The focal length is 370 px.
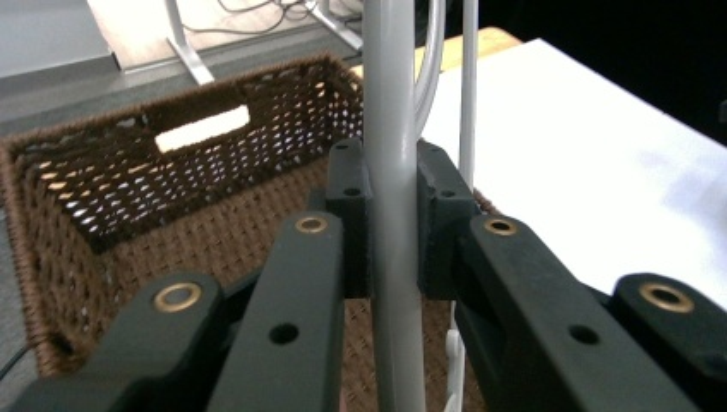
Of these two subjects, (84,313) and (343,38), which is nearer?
(84,313)

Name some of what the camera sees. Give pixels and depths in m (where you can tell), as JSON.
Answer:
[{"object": "basket", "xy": [129, 198], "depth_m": 0.320}, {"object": "white table", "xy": [582, 146], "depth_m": 0.509}, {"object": "hanger", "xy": [393, 172]}]

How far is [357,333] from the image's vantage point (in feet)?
1.003

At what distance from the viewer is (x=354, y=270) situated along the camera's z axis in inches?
3.59

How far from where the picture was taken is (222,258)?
0.330 metres

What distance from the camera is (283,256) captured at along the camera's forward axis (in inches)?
2.73

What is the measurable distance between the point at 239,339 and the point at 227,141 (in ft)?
1.051

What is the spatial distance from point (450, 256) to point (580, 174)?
462 millimetres

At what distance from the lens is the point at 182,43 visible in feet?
5.222

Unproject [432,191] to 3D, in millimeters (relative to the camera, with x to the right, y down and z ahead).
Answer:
(17, -4, 90)

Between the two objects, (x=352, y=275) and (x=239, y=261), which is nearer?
(x=352, y=275)

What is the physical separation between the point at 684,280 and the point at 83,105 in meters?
1.695

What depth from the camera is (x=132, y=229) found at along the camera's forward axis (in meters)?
0.333

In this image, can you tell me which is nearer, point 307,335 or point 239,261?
point 307,335

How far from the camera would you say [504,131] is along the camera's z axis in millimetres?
508

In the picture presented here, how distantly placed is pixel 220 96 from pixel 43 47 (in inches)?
58.03

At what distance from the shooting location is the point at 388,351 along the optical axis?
4.13 inches

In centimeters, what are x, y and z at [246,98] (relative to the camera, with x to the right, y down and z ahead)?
(-10.3, -9.4, 32.4)
